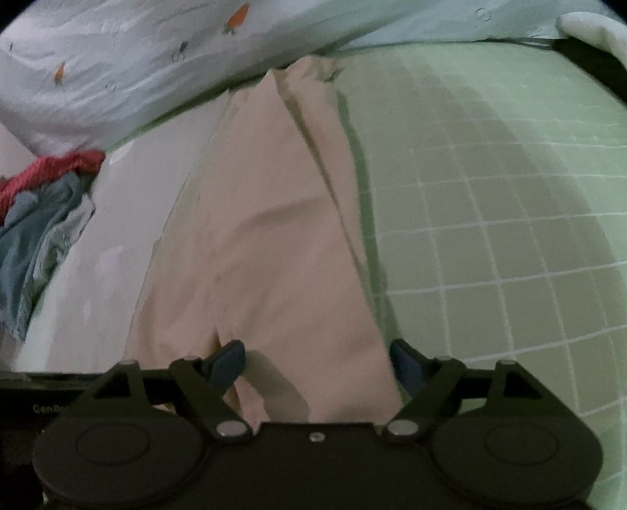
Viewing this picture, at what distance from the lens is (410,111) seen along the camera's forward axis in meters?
0.278

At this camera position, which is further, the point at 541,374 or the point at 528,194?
the point at 528,194

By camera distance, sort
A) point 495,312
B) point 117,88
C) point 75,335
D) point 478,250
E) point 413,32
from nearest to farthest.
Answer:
point 495,312, point 478,250, point 75,335, point 413,32, point 117,88

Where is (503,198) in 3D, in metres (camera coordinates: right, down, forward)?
(0.140, -0.058, 0.190)

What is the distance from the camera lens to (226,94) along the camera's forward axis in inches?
18.42

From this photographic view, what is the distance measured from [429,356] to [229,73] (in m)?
0.566

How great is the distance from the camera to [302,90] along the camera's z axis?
0.982 ft

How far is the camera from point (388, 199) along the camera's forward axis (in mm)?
220

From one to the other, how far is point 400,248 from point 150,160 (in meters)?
0.473

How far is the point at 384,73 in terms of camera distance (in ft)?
1.139

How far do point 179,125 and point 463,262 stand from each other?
55.9 centimetres

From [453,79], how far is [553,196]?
23.1cm

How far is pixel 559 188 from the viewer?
6.98 inches

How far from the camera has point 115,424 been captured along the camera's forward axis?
0.047 m

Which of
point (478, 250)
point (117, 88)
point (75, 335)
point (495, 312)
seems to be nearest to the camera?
point (495, 312)

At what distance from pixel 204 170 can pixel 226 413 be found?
343 mm

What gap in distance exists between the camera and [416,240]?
0.195 m

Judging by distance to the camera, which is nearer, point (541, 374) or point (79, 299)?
point (541, 374)

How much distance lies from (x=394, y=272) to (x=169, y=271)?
0.196 meters

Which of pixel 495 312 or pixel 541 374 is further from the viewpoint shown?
pixel 495 312

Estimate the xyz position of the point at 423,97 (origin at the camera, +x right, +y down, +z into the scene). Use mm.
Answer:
(121, -209, 289)

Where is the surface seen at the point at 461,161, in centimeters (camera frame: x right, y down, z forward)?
(12.0, -9.7, 22.1)

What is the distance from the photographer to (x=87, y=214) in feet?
1.416
